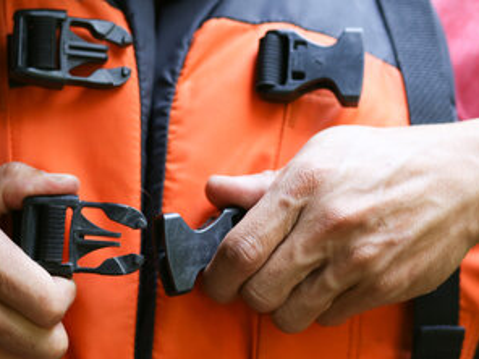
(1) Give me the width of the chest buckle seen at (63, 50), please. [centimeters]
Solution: 3.3
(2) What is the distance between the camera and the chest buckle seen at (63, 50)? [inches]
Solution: 17.8
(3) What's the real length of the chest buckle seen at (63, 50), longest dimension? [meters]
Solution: 0.054
